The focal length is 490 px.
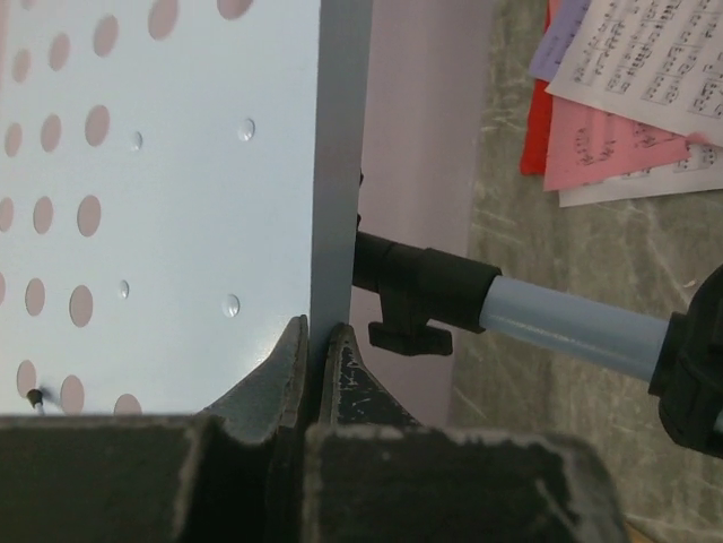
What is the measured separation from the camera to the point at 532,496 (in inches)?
1.23

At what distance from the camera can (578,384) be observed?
1.435ft

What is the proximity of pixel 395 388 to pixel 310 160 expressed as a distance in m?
0.461

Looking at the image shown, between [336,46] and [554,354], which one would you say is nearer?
[336,46]

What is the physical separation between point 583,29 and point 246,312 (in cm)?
48.1

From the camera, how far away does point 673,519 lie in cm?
35.6

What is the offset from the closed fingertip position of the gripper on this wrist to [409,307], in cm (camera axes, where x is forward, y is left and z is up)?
(13.9, -3.9, -0.2)

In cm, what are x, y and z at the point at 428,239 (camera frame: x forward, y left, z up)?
(57.5, -7.8, 3.8)

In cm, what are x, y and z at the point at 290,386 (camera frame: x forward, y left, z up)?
(9.2, 1.3, -2.2)

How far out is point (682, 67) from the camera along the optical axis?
0.388 meters

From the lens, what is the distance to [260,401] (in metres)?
0.085

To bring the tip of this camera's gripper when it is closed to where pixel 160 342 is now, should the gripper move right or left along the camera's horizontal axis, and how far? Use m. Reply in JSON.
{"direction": "left", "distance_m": 0.060}

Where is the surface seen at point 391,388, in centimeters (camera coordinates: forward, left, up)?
(56.0, -3.4, -13.4)

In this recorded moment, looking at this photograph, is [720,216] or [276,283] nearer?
[276,283]

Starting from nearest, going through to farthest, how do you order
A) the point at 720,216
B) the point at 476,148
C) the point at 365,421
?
the point at 365,421
the point at 720,216
the point at 476,148

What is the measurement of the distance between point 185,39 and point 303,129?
0.070 meters

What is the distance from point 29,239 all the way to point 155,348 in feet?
0.373

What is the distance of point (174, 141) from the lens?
0.170 meters

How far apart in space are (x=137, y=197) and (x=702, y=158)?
0.390 m

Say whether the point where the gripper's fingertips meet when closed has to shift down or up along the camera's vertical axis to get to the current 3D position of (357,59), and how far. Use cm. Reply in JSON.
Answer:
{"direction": "up", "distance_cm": 8.2}

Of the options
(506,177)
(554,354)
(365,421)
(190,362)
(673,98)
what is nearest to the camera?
(365,421)

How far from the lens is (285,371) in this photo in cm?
10.0

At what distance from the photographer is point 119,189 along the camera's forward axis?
18.9 cm

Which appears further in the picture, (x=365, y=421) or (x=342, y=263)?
(x=342, y=263)

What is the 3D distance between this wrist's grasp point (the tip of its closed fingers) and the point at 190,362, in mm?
50

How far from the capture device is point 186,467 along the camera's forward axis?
0.105 feet

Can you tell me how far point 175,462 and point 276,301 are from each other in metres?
0.110
